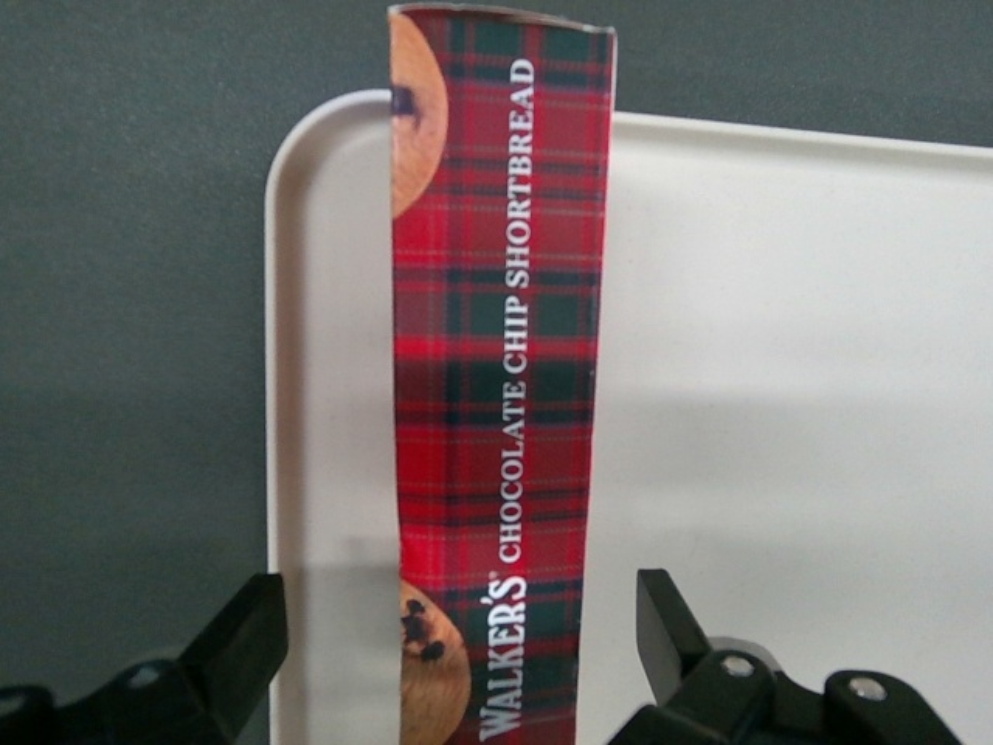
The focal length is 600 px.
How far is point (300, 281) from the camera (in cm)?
17.9
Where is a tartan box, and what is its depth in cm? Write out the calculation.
Position in the image: (501, 92)
Edge pixels: (394, 374), (593, 374)
Size in the image = 593 - 394 = 199 px
Real size: about 3.7 cm
Distance from the camera = focal length * real size / size in the image = 600 * 3.7 / 199 = 11.2 cm
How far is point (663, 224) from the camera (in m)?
0.195
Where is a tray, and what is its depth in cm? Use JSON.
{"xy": [795, 435], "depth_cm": 21.5}
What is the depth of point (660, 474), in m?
0.210
